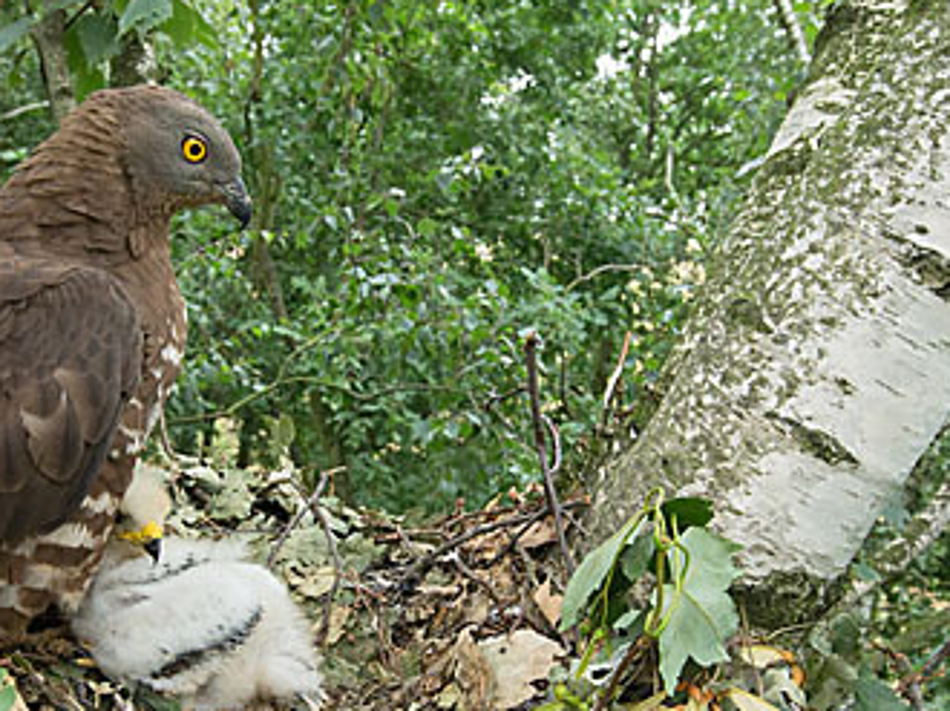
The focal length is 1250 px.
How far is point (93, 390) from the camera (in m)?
0.81
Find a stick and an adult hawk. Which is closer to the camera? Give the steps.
Stick: pixel (545, 447), depth ≈ 72.5 cm
Adult hawk: pixel (53, 346), depth ≈ 81.2 cm
Compare the depths: 72.5 < 81.2
Closer: stick
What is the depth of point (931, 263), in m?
0.60
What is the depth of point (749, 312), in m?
0.64
